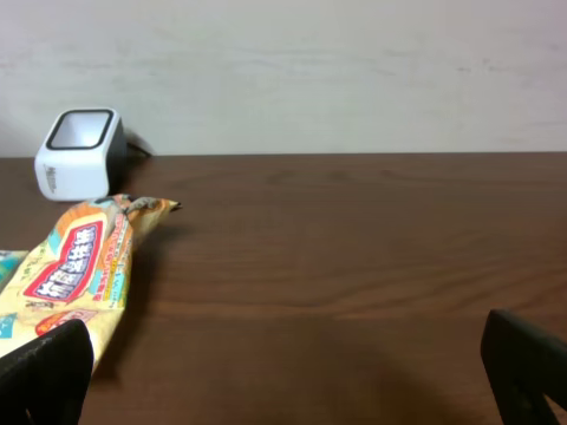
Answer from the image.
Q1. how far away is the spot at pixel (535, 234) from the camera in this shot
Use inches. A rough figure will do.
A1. 17 in.

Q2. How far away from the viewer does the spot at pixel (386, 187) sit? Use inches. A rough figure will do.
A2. 20 in, roughly.

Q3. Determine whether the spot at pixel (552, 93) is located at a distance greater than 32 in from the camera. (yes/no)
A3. No

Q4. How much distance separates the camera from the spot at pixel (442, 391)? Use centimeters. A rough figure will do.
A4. That's 26 cm.

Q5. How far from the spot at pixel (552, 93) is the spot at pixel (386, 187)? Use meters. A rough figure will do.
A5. Just about 0.30 m.

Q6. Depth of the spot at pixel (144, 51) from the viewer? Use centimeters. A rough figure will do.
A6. It's about 53 cm away.

